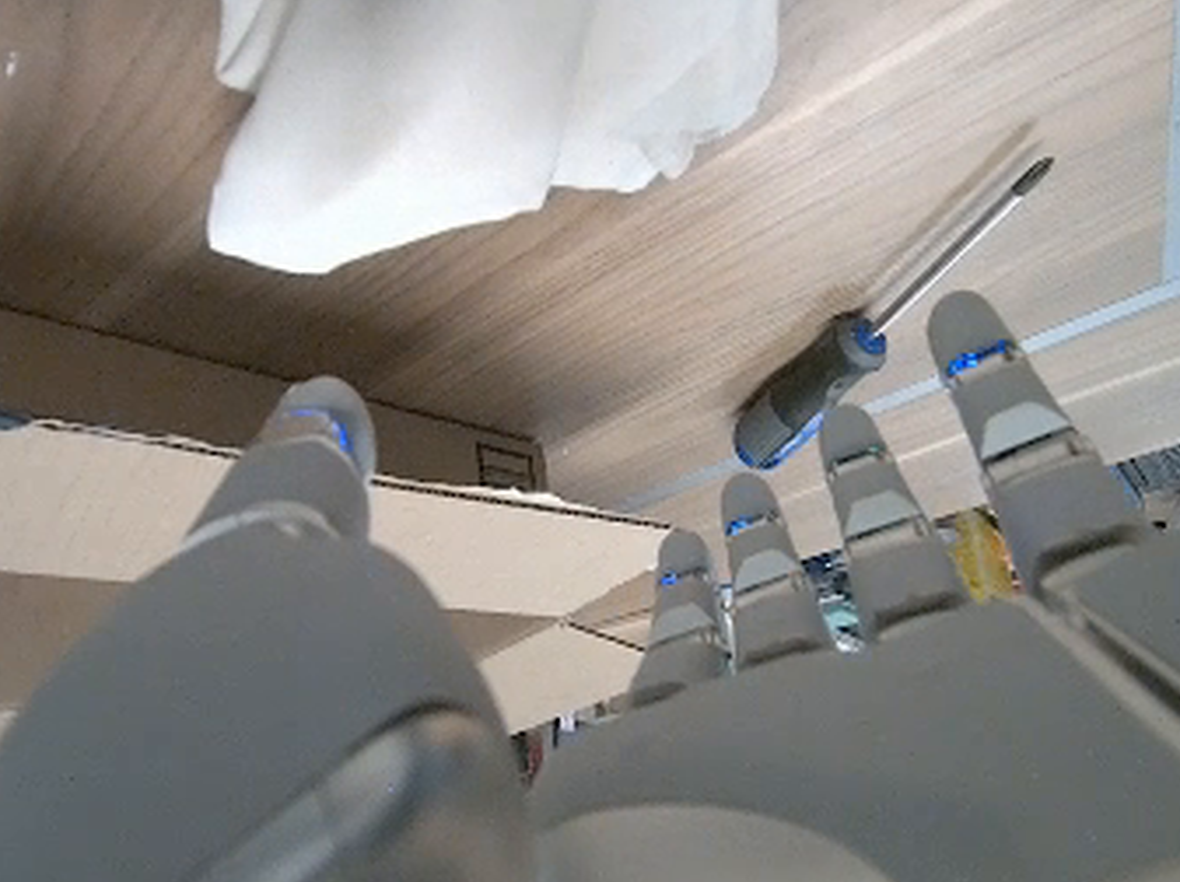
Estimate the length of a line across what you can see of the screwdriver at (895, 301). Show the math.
True span ≈ 19.4 cm
Opposite edges: (740, 456), (1035, 162)
Span in the image = √((1035 − 740)² + (456 − 162)²) = 416 px
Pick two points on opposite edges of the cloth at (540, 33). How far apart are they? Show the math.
True span ≈ 14.4 cm
Opposite edges: (222, 33), (775, 33)
Span in the image = 775 − 222 = 553 px
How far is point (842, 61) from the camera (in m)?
0.25
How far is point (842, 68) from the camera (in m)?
0.25
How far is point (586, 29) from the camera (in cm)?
16.4
